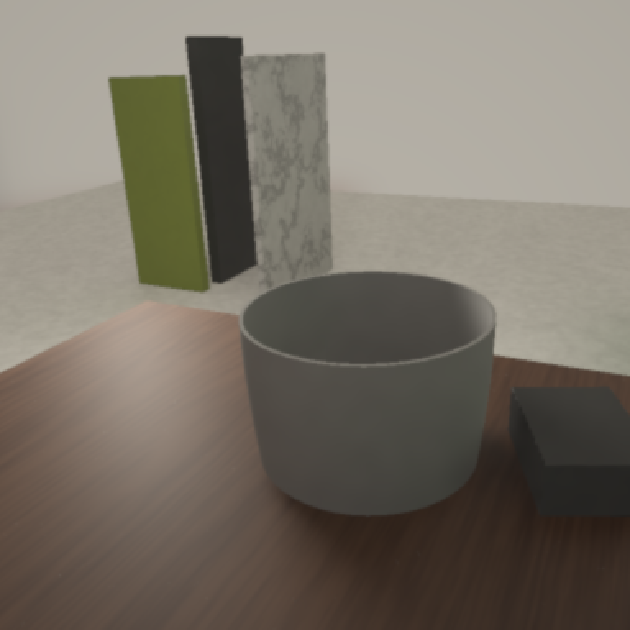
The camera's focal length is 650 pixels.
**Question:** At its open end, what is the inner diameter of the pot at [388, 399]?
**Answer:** 21.0 centimeters

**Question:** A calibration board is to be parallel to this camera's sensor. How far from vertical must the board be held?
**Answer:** 22°

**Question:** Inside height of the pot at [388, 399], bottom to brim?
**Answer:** 13.3 centimeters

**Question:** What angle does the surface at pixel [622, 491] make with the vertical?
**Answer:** 0°

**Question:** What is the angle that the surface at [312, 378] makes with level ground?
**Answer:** 89°

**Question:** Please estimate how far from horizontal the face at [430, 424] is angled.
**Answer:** 87°

